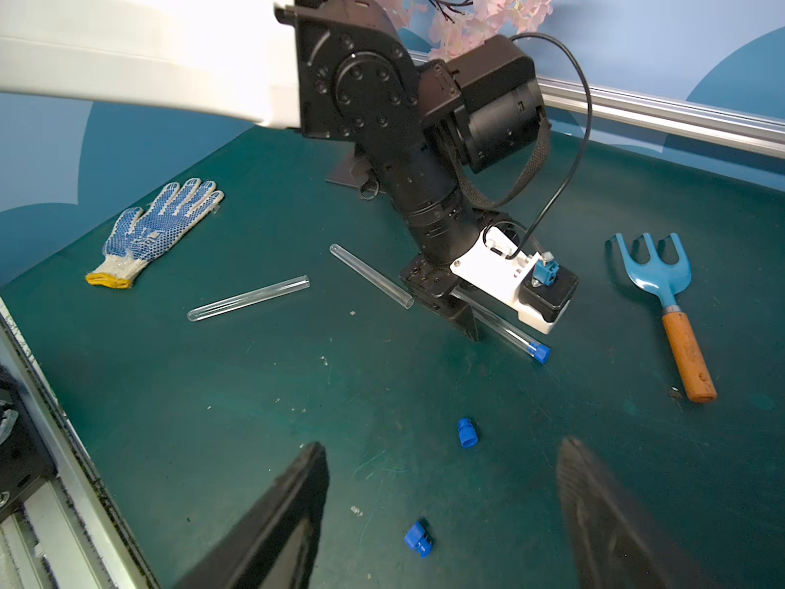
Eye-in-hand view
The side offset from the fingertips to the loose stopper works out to 2.8 centimetres to the right.
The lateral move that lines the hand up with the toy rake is 25.1 centimetres to the right.
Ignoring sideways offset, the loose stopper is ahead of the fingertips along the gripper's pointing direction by 14.8 centimetres.
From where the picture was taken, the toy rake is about 37.4 centimetres away.
